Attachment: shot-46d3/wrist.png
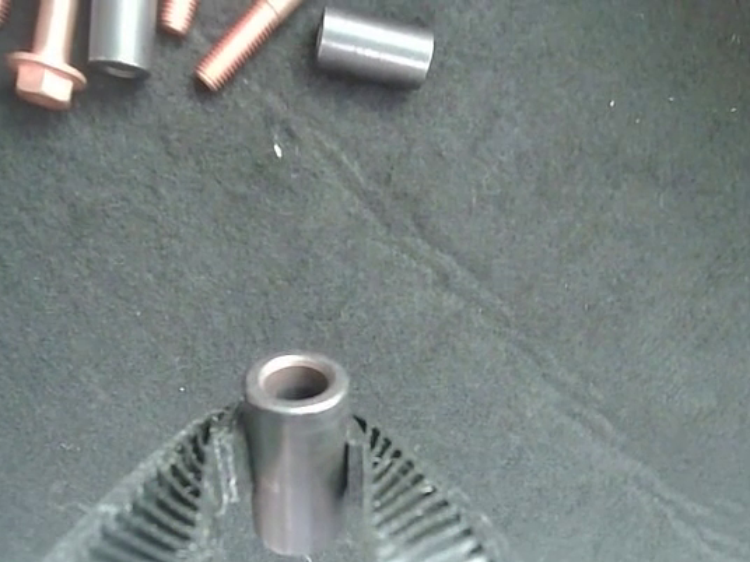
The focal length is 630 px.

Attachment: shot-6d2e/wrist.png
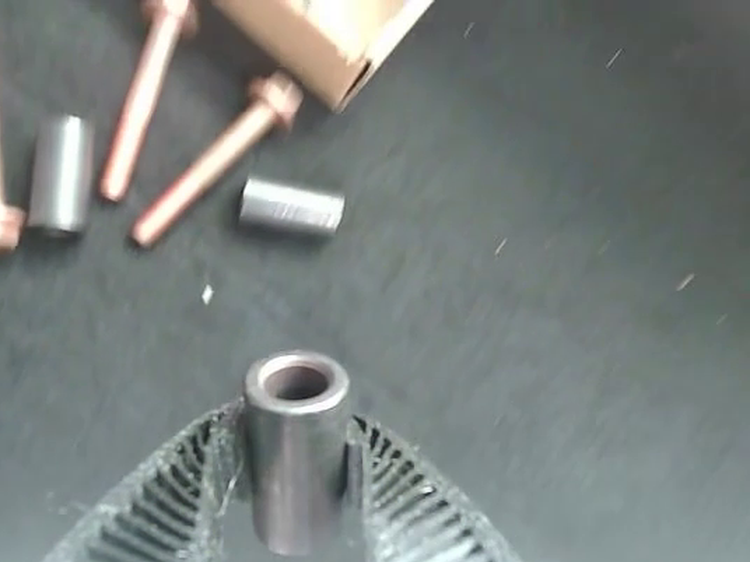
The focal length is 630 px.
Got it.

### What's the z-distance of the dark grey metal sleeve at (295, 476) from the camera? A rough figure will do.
12 cm

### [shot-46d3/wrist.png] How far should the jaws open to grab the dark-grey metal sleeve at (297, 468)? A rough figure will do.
2 cm

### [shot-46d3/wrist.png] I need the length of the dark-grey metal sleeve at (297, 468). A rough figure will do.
4 cm

